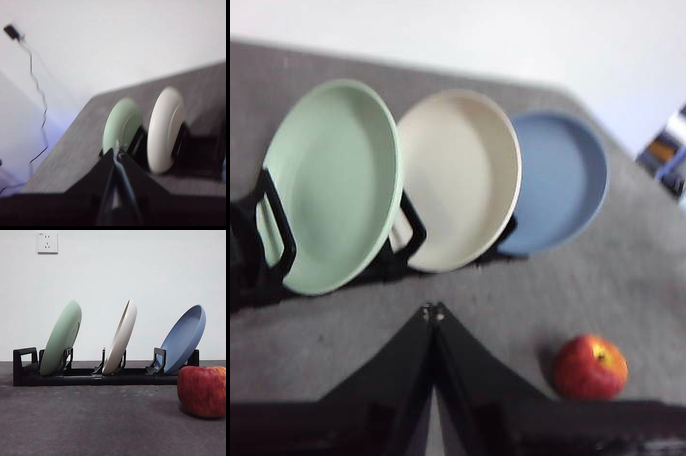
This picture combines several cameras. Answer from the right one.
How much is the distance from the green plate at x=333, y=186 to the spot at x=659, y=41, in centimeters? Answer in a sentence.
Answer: The Euclidean distance from the green plate at x=333, y=186 to the spot at x=659, y=41 measures 104.5cm.
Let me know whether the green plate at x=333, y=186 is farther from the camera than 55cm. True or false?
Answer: false
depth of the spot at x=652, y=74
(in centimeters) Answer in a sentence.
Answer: Seen from the camera, the spot at x=652, y=74 lies at a depth of 124.3cm.
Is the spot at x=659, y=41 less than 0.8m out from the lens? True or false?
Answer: false
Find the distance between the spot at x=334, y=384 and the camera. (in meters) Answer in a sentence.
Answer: The spot at x=334, y=384 has a depth from the camera of 0.386m.
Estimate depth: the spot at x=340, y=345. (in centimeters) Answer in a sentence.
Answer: Measured from the camera, the spot at x=340, y=345 is 41.2cm away.
